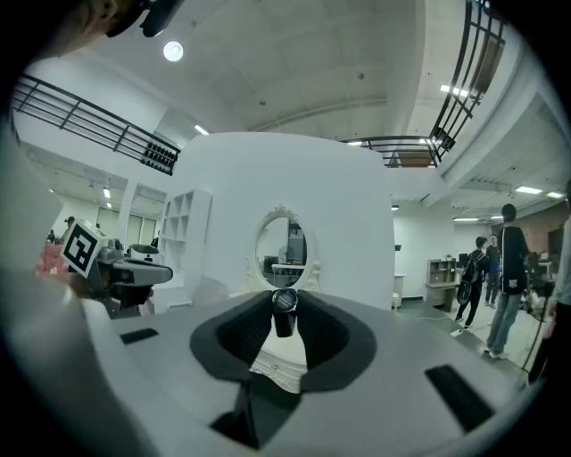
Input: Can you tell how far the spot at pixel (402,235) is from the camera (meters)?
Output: 2.530
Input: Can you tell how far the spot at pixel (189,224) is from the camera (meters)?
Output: 1.337
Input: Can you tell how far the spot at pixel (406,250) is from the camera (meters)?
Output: 2.434
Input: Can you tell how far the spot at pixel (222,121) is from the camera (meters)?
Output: 4.000
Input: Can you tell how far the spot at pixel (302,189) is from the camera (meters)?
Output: 1.092
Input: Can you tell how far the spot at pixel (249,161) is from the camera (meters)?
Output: 1.445
